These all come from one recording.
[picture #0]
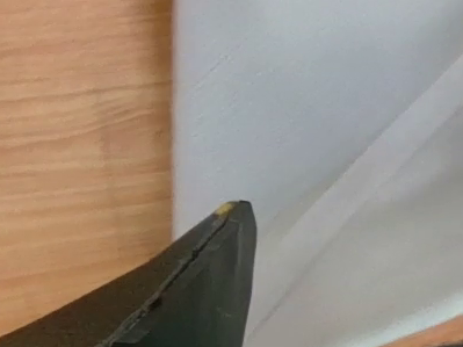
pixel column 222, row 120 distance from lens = 20.3 cm.
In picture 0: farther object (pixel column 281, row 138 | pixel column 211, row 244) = Pixel column 281, row 138.
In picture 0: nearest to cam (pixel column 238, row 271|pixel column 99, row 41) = Pixel column 238, row 271.
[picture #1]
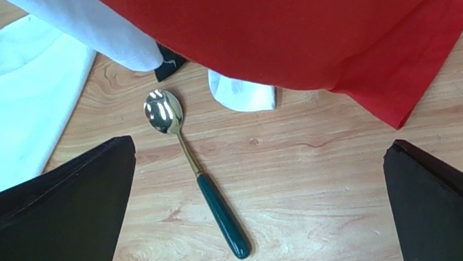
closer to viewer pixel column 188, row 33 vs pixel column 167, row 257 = Pixel column 188, row 33.
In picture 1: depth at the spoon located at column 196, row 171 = 42.8 cm.
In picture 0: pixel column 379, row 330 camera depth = 22.7 cm.
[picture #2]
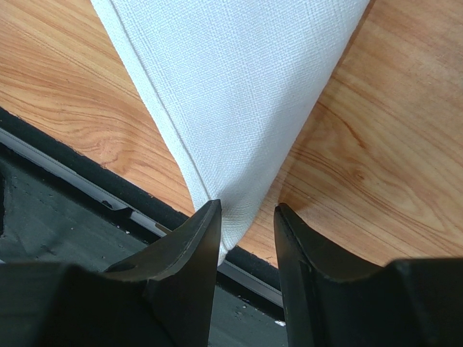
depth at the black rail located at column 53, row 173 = 21.2 cm.
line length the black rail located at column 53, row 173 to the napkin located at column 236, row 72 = 15.4 cm.
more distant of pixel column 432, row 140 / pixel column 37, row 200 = Pixel column 37, row 200.
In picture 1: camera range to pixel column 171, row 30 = 17.3 cm.
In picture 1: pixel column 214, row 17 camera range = 18.0 cm.
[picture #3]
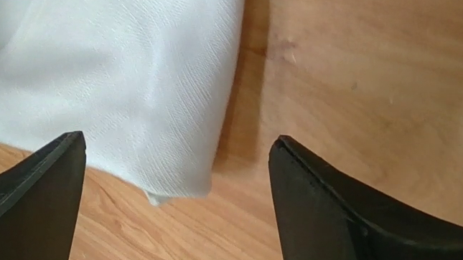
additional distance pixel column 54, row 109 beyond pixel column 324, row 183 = 16.6 cm.
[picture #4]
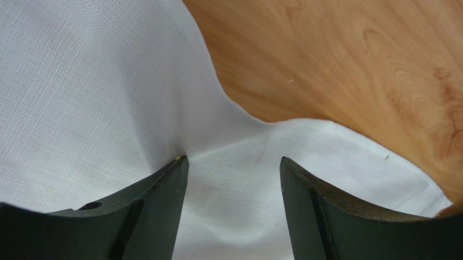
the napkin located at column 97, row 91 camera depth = 12.0 cm.
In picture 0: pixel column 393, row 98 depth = 20.0 cm.
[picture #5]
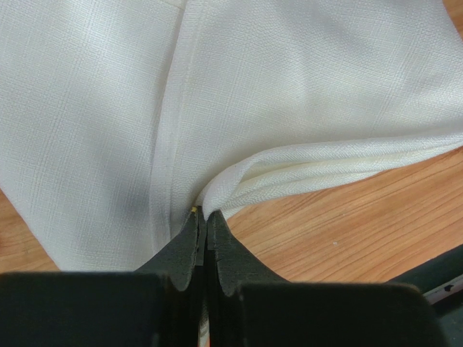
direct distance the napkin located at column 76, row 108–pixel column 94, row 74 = 1.7 cm.
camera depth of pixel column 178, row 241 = 10.0 cm.
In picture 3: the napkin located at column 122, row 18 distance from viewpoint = 24.6 cm.
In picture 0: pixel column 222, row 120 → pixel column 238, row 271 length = 7.6 cm.
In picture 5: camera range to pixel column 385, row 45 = 15.1 cm.
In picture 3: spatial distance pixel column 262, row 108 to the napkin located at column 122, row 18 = 9.3 cm.
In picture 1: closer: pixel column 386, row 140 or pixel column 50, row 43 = Pixel column 386, row 140.
